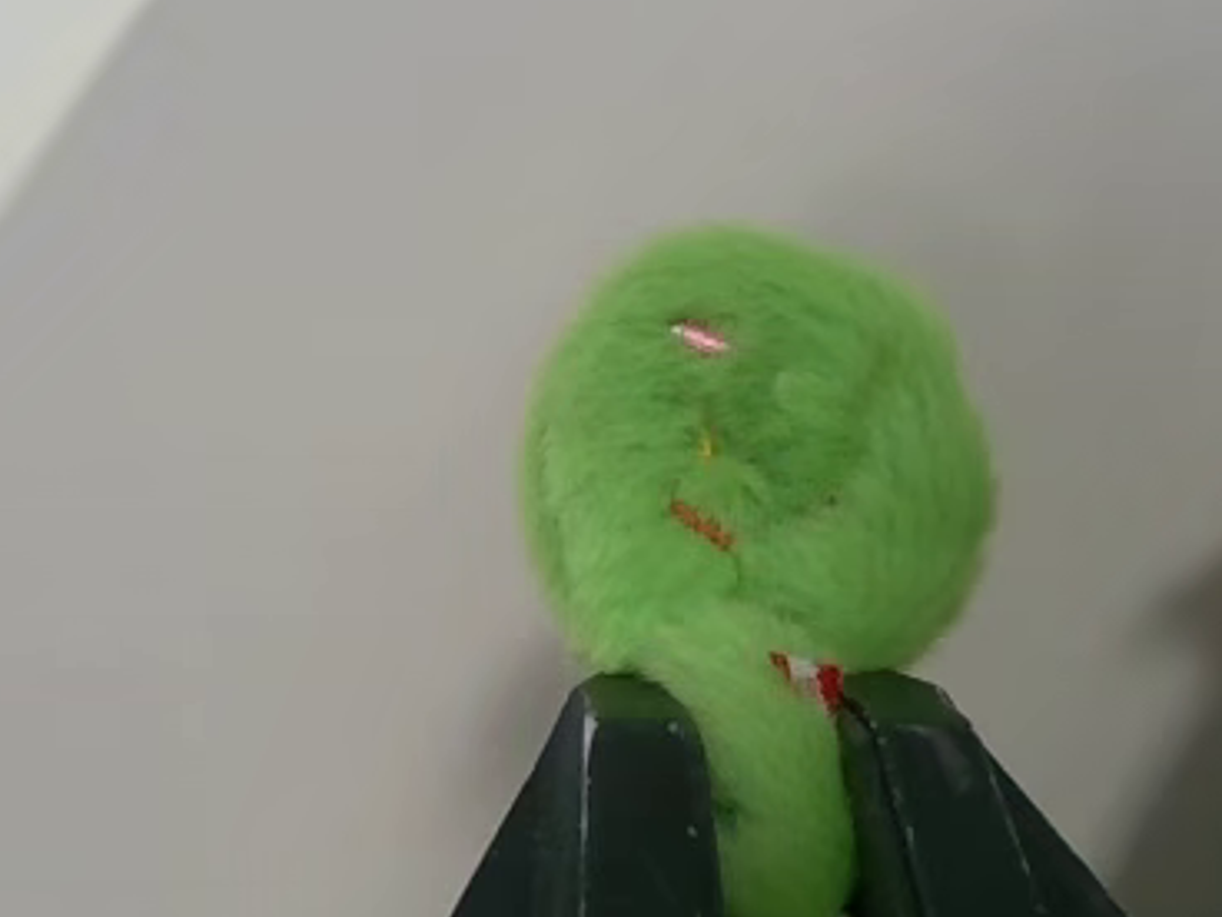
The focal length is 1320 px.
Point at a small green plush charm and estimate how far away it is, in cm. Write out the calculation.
Location: (752, 460)
Endpoints: (525, 503), (917, 657)
Size in pixels = √((917 - 525)² + (657 - 503)²) = 421 px
Real size ≈ 3.3 cm
Depth = focal length × real size / size in pixels = 1320 × 3.3 / 421 = 10.3 cm
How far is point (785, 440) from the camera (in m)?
0.101
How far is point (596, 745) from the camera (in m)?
0.080
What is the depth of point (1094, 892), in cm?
7.3
